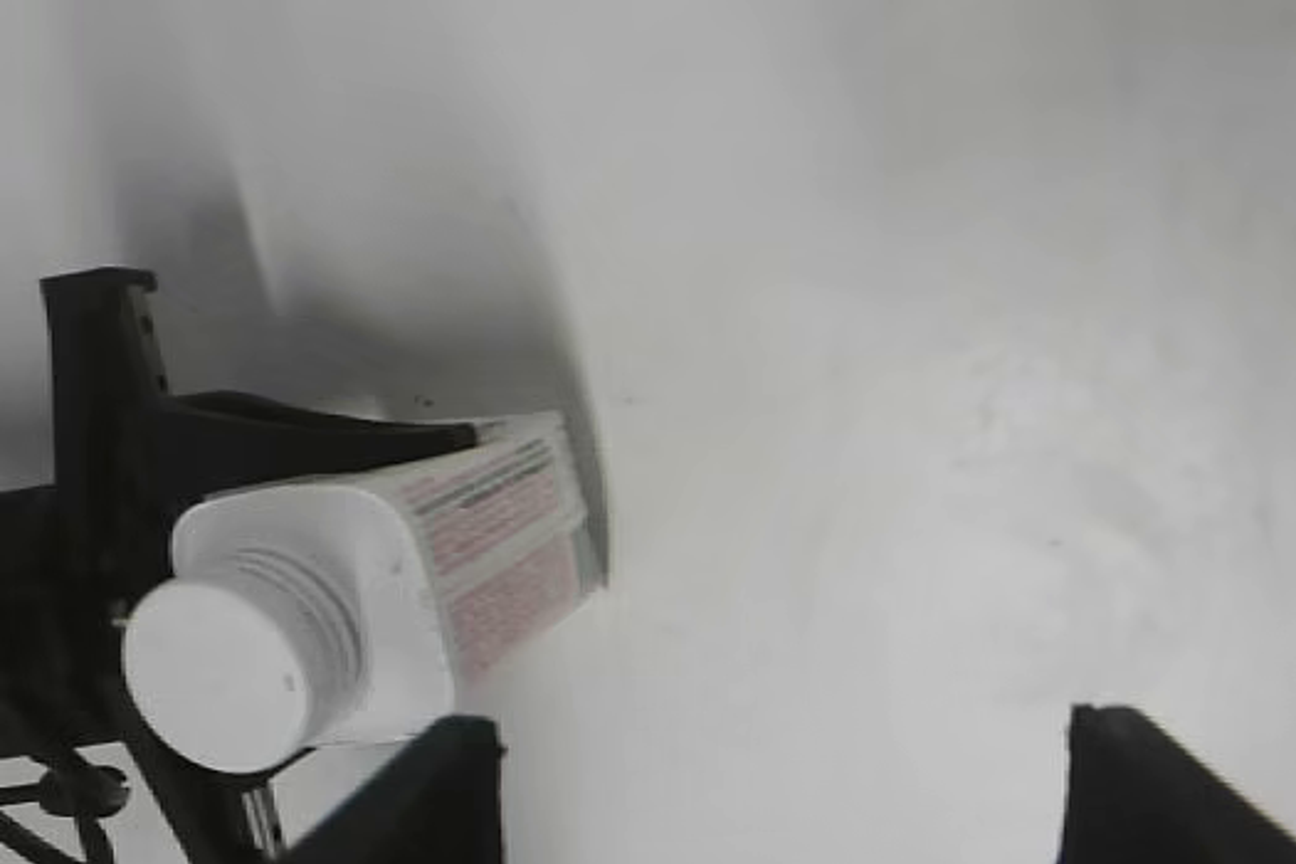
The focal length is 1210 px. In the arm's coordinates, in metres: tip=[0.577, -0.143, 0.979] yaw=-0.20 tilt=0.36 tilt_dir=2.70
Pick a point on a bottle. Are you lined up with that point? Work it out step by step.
Bottle: pixel (332, 610)
Spot straight below the gripper: (1043, 396)
Gap right in the image ≈ -0.121 m
Gap up in the image ≈ -0.029 m
Image right, in the arm's axes = (cos(yaw), sin(yaw)) = (cos(-0.20), sin(-0.20)) = (0.980, -0.199)
Image up, in the arm's axes = (-sin(yaw), cos(yaw)) = (0.199, 0.980)
Move = gap right × image right + gap up × image up = -0.121 × (0.980, -0.199) + (-0.029) × (0.199, 0.980) = (-0.124, -0.004) m
Goal = tip + move = (0.577, -0.143) + (-0.124, -0.004) = (0.453, -0.147) m
Length of the move = √((-0.124)² + (-0.004)²) = 0.124 m
Lined up (within 0.02 m)? 0.124 ≥ 0.02, so no
